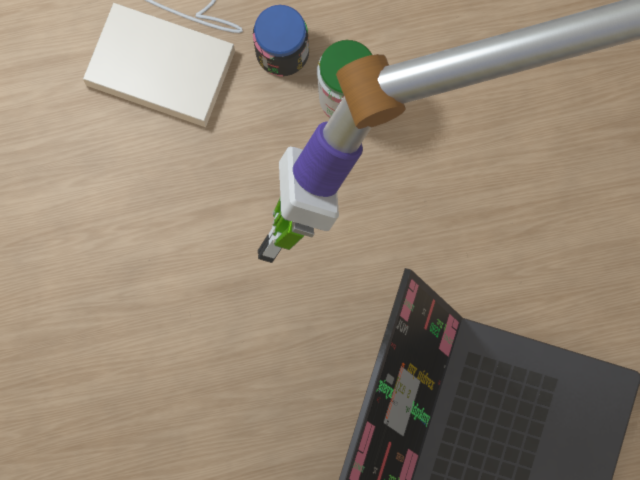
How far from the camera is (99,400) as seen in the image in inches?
98.15

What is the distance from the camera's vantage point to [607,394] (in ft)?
8.11

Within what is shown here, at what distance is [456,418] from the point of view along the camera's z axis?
2.47m

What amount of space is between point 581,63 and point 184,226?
530 millimetres

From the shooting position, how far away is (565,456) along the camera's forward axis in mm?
2457

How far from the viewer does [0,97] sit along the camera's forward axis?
257.2 cm

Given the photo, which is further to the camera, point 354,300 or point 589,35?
point 354,300

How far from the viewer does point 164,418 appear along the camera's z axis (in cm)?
248.7

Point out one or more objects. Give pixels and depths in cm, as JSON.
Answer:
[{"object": "box", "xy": [159, 64], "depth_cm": 254.6}]

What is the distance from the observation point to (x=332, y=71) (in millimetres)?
2430

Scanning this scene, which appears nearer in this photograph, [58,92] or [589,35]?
[589,35]

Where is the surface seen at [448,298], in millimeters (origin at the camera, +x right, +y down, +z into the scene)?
(155, 71, 2511)

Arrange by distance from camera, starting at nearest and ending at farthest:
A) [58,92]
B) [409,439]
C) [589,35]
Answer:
[589,35] → [409,439] → [58,92]

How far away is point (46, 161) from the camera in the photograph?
8.381 feet

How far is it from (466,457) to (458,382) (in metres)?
0.09

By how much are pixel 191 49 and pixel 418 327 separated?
466mm

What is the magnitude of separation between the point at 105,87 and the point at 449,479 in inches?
24.95

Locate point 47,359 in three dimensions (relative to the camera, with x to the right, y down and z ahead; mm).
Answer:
(-328, 144, 2504)
